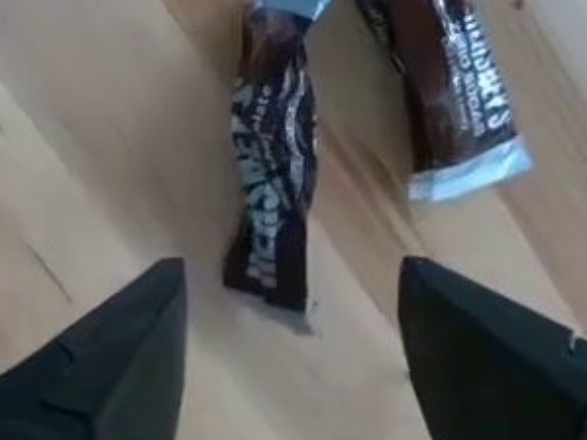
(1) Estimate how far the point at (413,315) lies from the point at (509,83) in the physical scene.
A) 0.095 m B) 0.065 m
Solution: A
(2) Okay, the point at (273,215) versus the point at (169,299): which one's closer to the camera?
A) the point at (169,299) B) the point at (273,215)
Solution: A
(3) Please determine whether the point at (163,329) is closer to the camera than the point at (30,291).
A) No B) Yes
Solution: B
